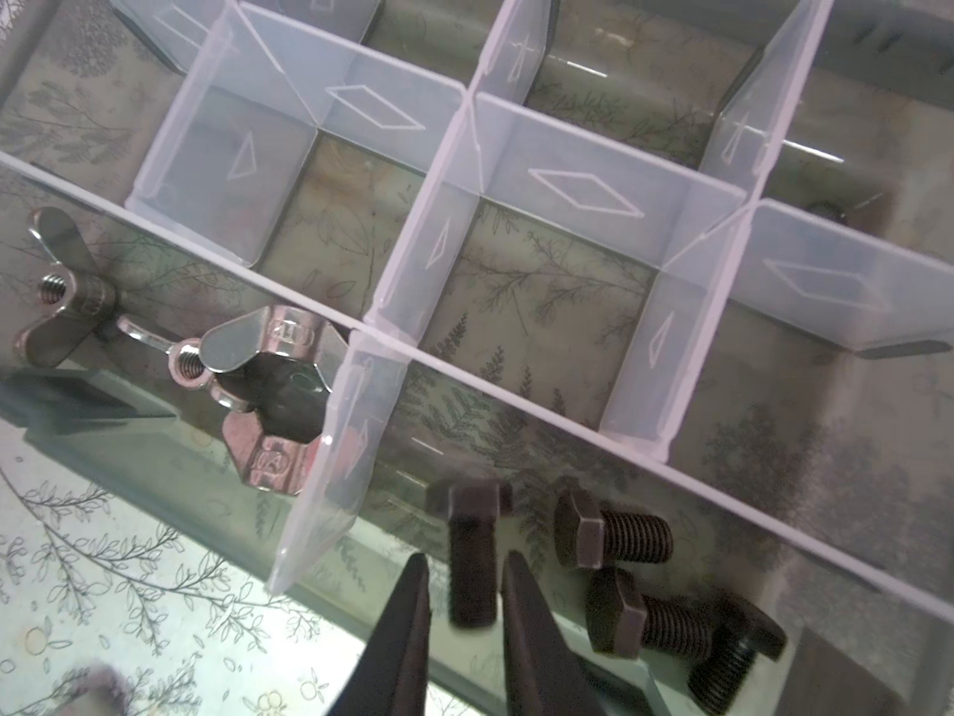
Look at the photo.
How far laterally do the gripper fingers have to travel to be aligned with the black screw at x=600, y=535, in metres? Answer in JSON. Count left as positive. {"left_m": -0.041}
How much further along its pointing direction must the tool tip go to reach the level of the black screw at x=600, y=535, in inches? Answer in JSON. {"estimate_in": 0.8}
